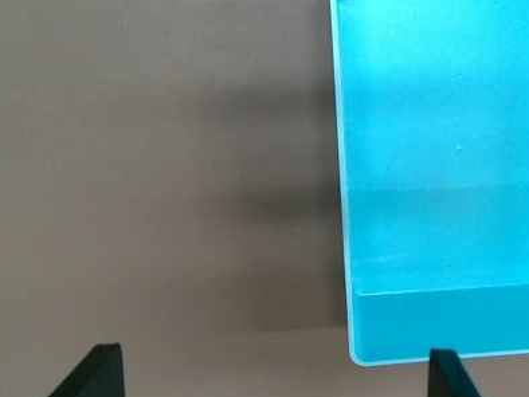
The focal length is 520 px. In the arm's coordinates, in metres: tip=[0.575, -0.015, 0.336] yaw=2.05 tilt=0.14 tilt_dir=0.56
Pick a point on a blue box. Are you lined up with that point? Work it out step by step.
Blue box: pixel (497, 83)
Going straight down, the gripper lands at: (295, 144)
Error right in the image ≈ 0.189 m
Error up in the image ≈ 0.055 m
Image right, in the arm's axes = (cos(yaw), sin(yaw)) = (cos(2.05), sin(2.05)) = (-0.461, 0.887)
Image up, in the arm's axes = (-sin(yaw), cos(yaw)) = (-0.887, -0.461)
Move = error right · image right + error up · image up = 0.189 · (-0.461, 0.887) + 0.055 · (-0.887, -0.461) = (-0.136, 0.142) m
Target = tip + move = (0.575, -0.015) + (-0.136, 0.142) = (0.439, 0.127) m
Distance to move = √((-0.136)² + 0.142²) = 0.197 m
Lined up (within 0.02 m)? 0.197 ≥ 0.02, so no
